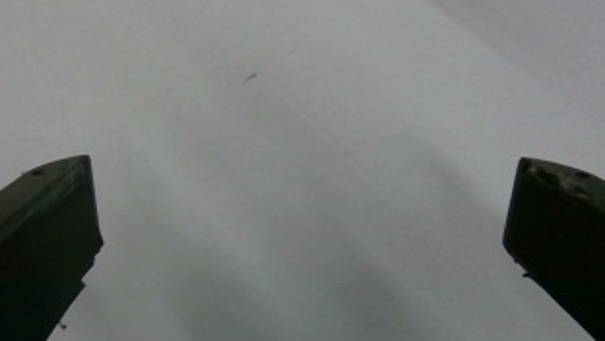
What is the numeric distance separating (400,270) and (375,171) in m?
0.032

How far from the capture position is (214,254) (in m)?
0.126

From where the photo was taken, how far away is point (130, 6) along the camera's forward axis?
0.489 feet

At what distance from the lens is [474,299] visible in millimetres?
135

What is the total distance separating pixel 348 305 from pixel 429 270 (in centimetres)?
2.8

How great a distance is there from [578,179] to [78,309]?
125 mm

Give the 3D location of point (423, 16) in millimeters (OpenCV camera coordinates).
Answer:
(47, -61, 167)

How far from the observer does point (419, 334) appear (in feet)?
0.423

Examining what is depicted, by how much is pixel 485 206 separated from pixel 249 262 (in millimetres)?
80

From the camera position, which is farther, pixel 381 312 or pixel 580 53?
pixel 580 53

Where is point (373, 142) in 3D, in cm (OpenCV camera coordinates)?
(2.4, -1.0, 14.6)

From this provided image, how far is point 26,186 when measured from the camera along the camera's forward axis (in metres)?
0.069

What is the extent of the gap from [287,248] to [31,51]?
112 mm

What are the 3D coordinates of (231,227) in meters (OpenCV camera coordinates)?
(-0.022, 0.018, 0.130)

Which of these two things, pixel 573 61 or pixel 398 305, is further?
pixel 573 61

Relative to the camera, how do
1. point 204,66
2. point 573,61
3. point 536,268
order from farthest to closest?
point 573,61 → point 204,66 → point 536,268

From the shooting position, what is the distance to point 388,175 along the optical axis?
14.3cm

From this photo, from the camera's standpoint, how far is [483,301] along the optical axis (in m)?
0.135

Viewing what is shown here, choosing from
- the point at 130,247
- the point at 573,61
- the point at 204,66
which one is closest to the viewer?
the point at 130,247

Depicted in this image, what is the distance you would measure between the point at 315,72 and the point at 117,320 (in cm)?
10.2

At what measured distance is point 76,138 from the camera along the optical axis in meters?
0.131

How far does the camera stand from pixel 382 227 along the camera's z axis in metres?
0.137

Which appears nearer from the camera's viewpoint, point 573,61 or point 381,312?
point 381,312
